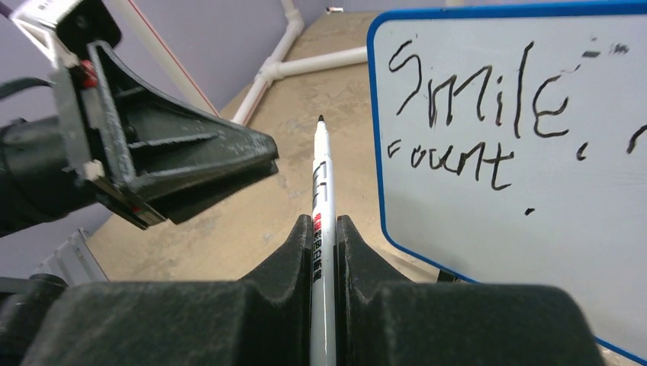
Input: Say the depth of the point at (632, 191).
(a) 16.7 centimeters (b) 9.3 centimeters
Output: (a) 16.7 centimeters
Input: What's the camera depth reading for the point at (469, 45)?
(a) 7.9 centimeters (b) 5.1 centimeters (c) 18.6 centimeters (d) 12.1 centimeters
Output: (c) 18.6 centimeters
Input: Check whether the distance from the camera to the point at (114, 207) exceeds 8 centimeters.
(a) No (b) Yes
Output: (b) Yes
